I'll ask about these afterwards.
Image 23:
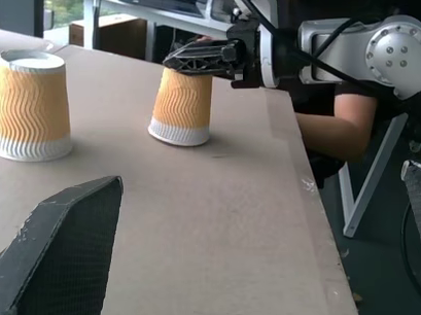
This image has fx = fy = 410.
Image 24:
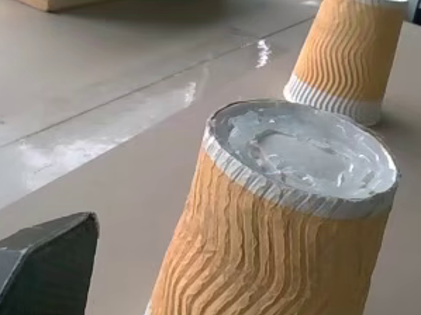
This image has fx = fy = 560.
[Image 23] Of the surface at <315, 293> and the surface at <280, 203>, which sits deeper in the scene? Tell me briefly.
That's the surface at <280, 203>.
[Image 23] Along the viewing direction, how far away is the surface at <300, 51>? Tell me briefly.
37.4 centimeters, roughly.
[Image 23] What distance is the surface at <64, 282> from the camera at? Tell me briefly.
Roughly 7.0 centimeters.
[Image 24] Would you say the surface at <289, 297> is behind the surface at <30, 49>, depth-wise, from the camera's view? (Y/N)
N
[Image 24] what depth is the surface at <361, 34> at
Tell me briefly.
Estimated at 35.5 centimeters.
